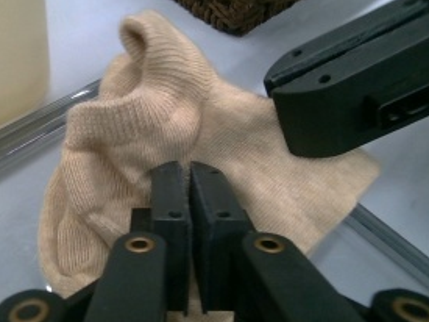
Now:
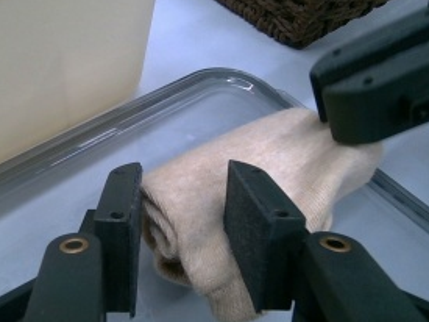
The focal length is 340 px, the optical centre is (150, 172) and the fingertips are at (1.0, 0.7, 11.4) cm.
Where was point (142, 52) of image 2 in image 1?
[43, 46]
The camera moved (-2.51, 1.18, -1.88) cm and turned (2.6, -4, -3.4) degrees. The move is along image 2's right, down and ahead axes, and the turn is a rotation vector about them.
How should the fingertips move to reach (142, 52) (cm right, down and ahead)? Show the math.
In image 1: (43, 46)
Lens distortion: small
With the camera's turn undone = (43, 46) rotated by (-2.6, 4, 3.4) degrees = (77, 60)
Disparity in x = 77 - 142 = -65 px
Pixels from centre = 77 - 150 = -73 px
Depth = (focal length · move right - pixels from centre · move ahead) / disparity = (340 · (-2.51) - (-73) · (-1.88)) / (-65) = (-853.4 - 137.24) / (-65) = -990.64 / (-65) = 15.2 cm
Right of the camera = (x - centre x) · depth / focal length = (142 - 150) · 15.2 / 340 = -0.4 cm
Down from the camera = (y - centre y) · depth / focal length = (52 - 172) · 15.2 / 340 = -5.4 cm
Offset = (right, down, depth) - fingertips = (-0.4, -5.4, 15.2) - (1.0, 0.7, 11.4) = (-1.4, -6.1, 3.8) cm
Between the fingers? no
